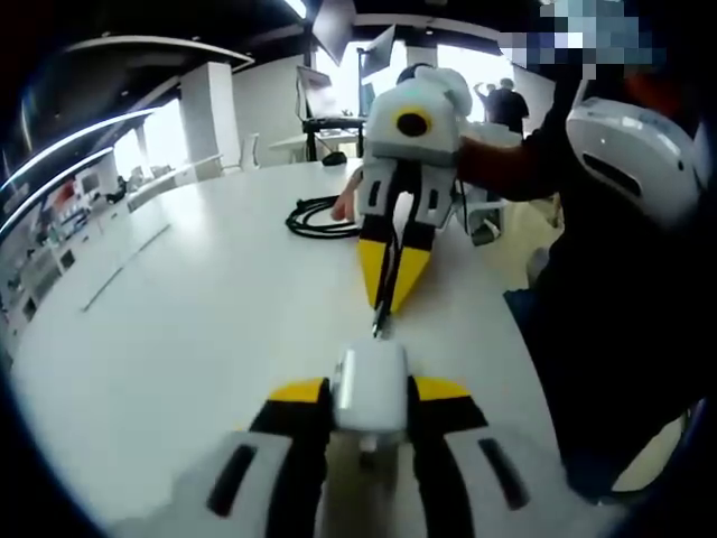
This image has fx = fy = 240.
point 522,240 distance from viewpoint ... 152.7 cm
point 178,289 / point 245,378 distance ... 16.1 cm
depth excess of point 240,120 over point 245,378 ... 354.5 cm
far object point 287,339 vs point 178,289 ... Point 178,289
lens-to-point 323,364 distance ... 14.2 cm
lens-to-point 315,356 distance ... 14.8 cm
true distance point 522,240 to point 240,120 ... 518.8 cm
